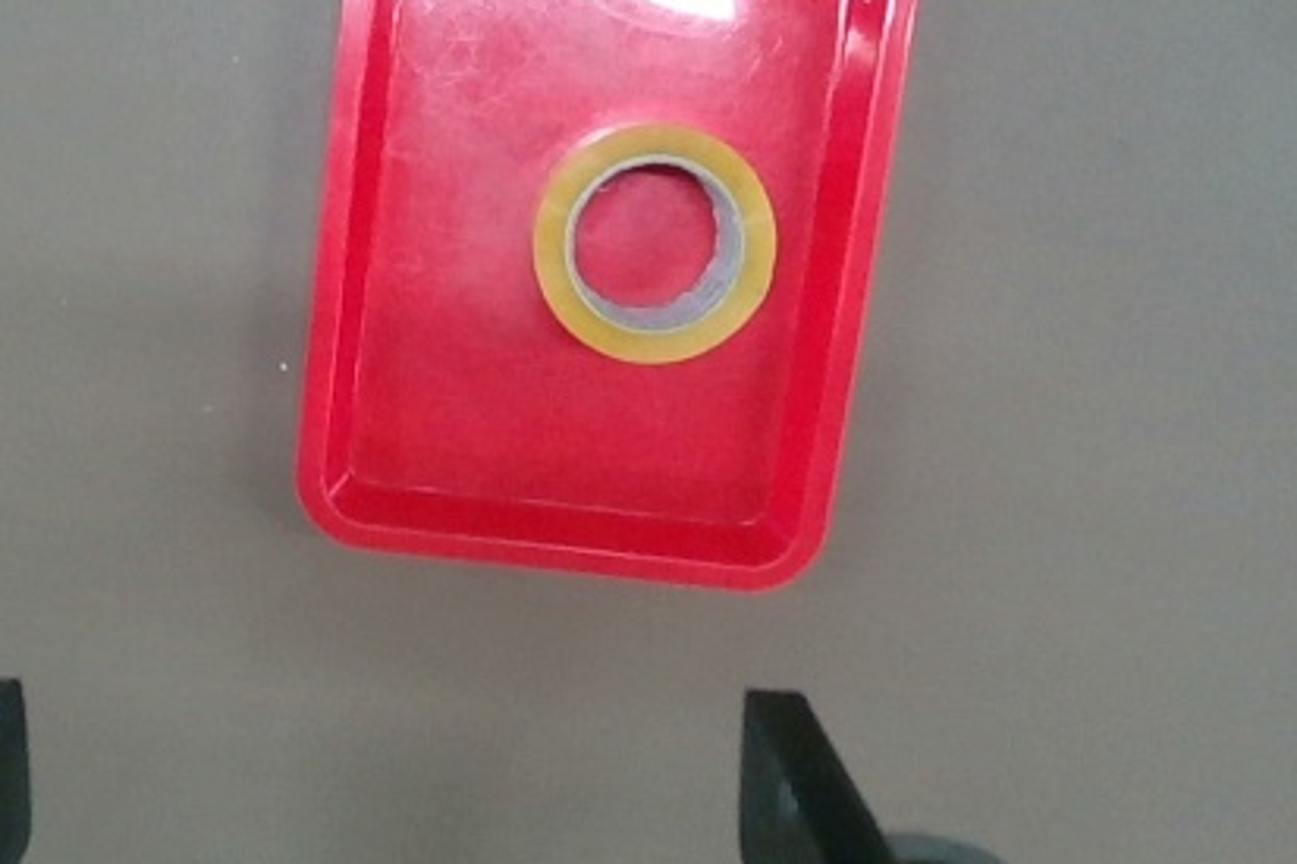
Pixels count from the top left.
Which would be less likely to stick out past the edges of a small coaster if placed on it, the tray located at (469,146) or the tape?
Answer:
the tape
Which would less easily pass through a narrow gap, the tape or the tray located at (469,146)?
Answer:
the tray
